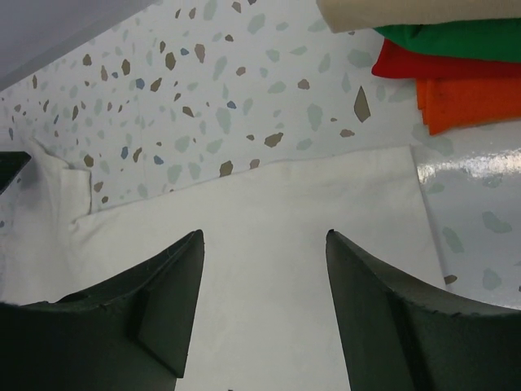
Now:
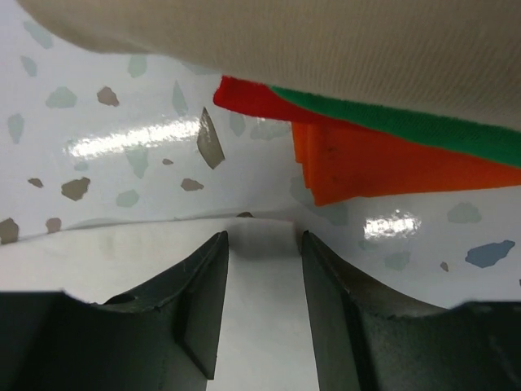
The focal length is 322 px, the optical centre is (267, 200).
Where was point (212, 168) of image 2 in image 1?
[362, 122]
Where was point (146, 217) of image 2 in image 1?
[314, 155]
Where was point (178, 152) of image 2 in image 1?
[341, 114]
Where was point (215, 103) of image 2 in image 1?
[372, 73]
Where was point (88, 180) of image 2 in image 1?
[282, 134]
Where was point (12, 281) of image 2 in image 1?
[219, 203]
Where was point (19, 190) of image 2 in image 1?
[239, 142]
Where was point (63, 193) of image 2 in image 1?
[265, 143]
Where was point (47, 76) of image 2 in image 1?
[272, 77]
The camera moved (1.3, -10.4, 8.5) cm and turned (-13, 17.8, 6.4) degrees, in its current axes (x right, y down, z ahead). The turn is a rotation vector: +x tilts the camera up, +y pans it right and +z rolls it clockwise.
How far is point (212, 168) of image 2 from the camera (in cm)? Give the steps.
Match in image 1: (362, 122)
Lens distortion: small
Corrected for the turn = (362, 122) rotated by (13, -17.8, -6.4) degrees = (249, 38)
Disparity in y = 38 − 168 = -130 px
Pixels from centre = 38 − 200 = -162 px
Depth = (focal length × move down − pixels from centre × move ahead) / disparity = (322 × (-10.4) − (-162) × 8.5) / (-130) = (-3348.8 − (-1377)) / (-130) = -1971.8 / (-130) = 15.2 cm
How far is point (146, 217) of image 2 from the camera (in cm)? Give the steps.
Match in image 1: (314, 155)
Lens distortion: small
Corrected for the turn = (314, 155) rotated by (13, -17.8, -6.4) degrees = (203, 76)
Disparity in y = 76 − 217 = -141 px
Pixels from centre = 76 − 200 = -124 px
Depth = (focal length × move down − pixels from centre × move ahead) / disparity = (322 × (-10.4) − (-124) × 8.5) / (-141) = (-3348.8 − (-1054)) / (-141) = -2294.8 / (-141) = 16.3 cm
